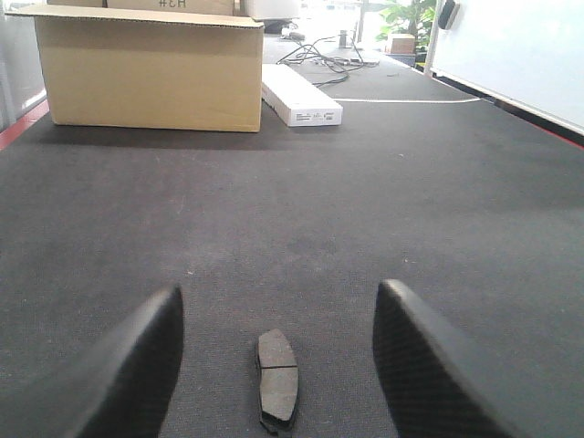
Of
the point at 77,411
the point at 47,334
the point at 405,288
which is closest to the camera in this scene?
the point at 77,411

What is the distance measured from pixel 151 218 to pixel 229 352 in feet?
0.946

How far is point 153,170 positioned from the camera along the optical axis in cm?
81.3

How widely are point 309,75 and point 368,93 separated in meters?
0.316

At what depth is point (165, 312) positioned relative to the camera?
0.100 m

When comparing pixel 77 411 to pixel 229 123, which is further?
pixel 229 123

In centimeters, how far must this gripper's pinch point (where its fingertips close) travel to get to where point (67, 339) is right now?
38.7

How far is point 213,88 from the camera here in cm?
98.1

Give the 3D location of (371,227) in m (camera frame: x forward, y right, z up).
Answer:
(0.666, 0.131, -0.042)

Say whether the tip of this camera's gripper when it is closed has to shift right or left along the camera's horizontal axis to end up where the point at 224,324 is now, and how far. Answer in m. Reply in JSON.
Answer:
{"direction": "left", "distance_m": 0.061}

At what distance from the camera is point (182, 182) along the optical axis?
770 mm

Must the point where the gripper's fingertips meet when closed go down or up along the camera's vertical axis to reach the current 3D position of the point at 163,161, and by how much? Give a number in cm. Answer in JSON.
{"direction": "up", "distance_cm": 10.0}

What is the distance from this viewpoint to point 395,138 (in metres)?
1.065

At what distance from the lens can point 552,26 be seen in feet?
4.006

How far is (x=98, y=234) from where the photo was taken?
1.984 feet

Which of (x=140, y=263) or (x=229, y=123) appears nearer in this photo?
(x=140, y=263)

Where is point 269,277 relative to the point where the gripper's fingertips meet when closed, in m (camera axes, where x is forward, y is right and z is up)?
(0.418, -0.016, -0.064)

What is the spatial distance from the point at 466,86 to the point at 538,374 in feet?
4.587

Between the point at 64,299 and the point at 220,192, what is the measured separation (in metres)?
0.312

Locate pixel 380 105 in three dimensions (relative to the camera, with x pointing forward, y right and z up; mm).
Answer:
(1351, 293, 281)

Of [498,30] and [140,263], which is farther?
[498,30]

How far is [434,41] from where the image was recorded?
1821 mm

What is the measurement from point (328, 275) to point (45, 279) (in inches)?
12.86

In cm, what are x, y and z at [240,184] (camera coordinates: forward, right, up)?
(77.6, -7.3, 2.5)

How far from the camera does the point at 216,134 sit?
39.87 inches

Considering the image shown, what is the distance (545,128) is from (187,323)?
3.887ft

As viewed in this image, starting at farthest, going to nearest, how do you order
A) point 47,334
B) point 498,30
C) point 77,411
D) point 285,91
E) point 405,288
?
point 498,30, point 285,91, point 47,334, point 405,288, point 77,411
